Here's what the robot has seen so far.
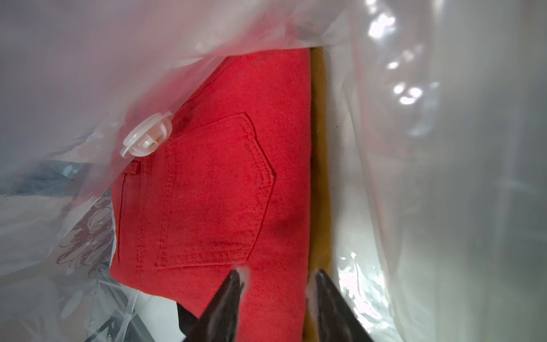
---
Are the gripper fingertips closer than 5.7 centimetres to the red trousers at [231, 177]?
No
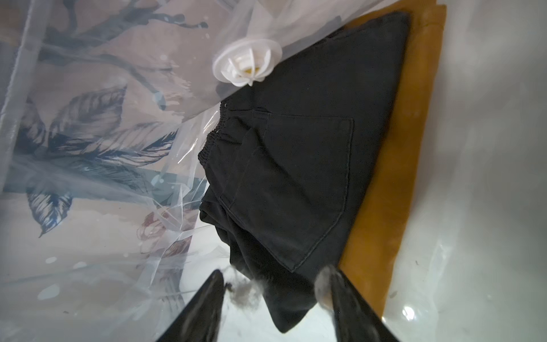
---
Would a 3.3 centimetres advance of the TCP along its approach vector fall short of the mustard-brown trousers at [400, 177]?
Yes
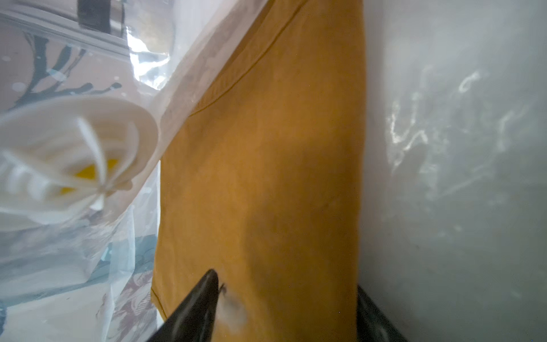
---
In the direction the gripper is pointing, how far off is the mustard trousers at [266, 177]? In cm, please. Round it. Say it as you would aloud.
Three centimetres
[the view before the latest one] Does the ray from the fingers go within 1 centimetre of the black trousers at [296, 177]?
No
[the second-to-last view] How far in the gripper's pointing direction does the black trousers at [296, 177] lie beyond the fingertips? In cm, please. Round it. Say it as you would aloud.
Twelve centimetres
